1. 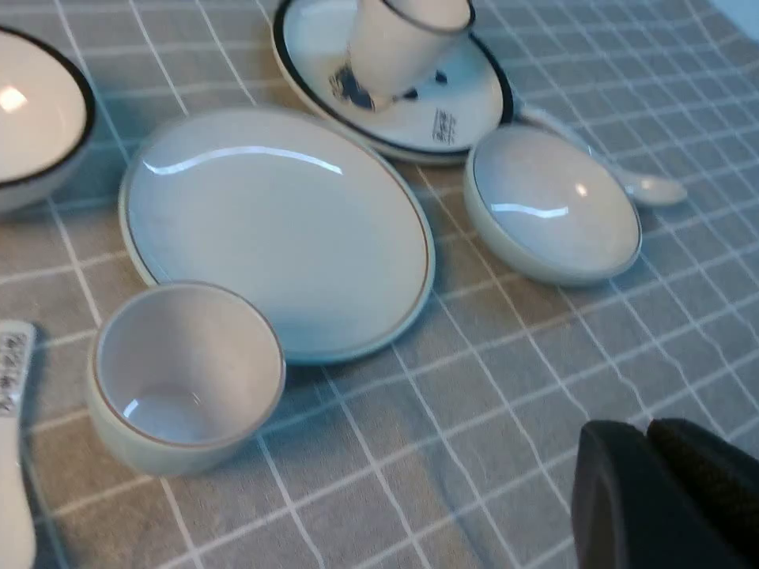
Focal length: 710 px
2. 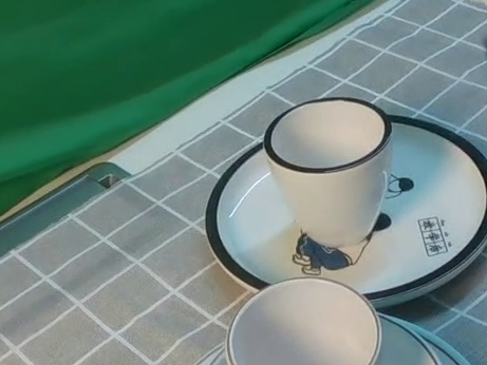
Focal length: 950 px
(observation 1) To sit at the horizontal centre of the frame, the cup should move right.
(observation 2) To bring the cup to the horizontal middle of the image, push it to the left.
